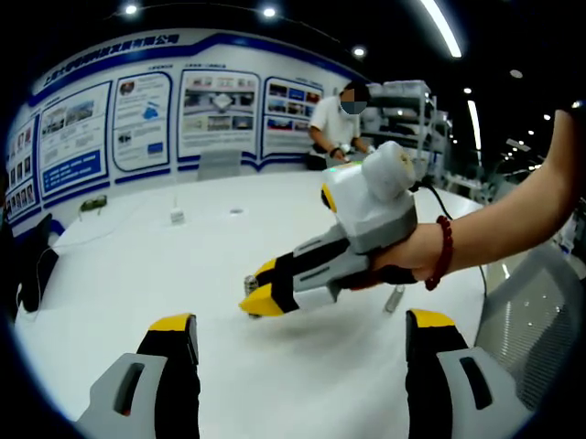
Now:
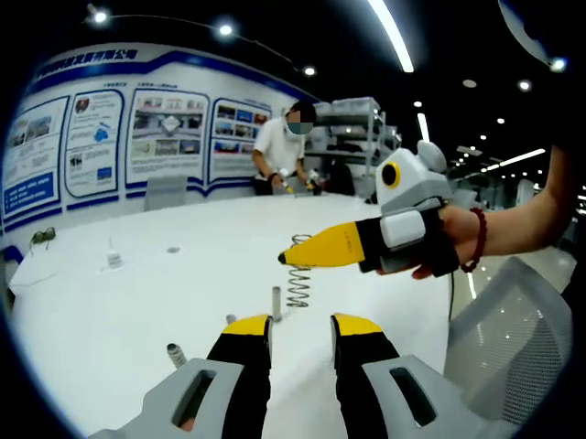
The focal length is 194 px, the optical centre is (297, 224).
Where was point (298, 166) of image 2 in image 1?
[354, 144]
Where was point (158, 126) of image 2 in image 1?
[210, 104]
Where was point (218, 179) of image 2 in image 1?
[271, 154]
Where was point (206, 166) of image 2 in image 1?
[259, 142]
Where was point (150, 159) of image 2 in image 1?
[202, 134]
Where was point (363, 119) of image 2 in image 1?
[415, 102]
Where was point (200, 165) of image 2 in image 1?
[253, 141]
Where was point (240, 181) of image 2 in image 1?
[293, 157]
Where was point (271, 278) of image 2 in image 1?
hidden
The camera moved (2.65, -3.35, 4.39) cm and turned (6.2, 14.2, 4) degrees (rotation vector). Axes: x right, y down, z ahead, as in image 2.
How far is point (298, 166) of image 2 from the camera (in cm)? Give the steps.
In image 1: (354, 144)
Lens distortion: too large to triangulate
Depth by eye ≈ 169.5 cm
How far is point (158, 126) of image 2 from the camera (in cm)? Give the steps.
In image 1: (210, 104)
Lens distortion: too large to triangulate
Depth by eye ≈ 146.9 cm
